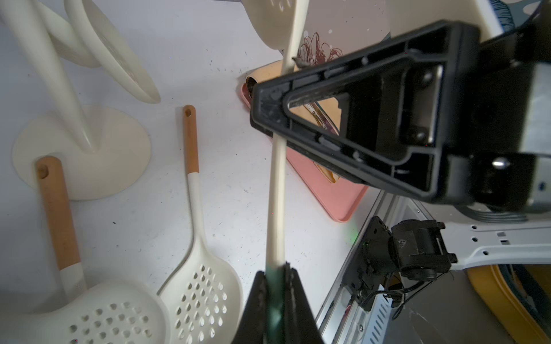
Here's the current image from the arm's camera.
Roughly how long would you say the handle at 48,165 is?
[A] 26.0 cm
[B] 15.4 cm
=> [B]
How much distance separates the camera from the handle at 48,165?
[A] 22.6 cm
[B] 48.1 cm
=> [A]
